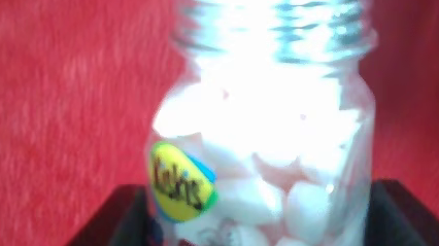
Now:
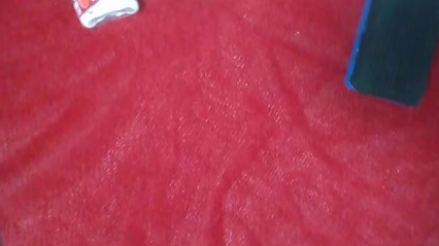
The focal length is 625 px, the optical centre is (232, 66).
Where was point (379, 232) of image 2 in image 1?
out of view
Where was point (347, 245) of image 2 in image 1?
out of view
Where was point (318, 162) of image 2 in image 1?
out of view
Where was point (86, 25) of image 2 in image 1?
out of view
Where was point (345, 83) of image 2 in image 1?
out of view
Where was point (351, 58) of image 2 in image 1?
out of view
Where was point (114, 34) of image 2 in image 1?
out of view
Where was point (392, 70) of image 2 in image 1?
out of view
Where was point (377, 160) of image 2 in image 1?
out of view
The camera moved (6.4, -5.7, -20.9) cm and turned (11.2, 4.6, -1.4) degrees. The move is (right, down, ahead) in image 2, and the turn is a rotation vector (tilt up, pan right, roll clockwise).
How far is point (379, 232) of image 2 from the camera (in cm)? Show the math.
Match in image 1: out of view, so can't triangulate
Depth ~ 44.9 cm
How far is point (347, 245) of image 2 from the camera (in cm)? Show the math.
Match in image 1: out of view, so can't triangulate
Depth ~ 44.6 cm
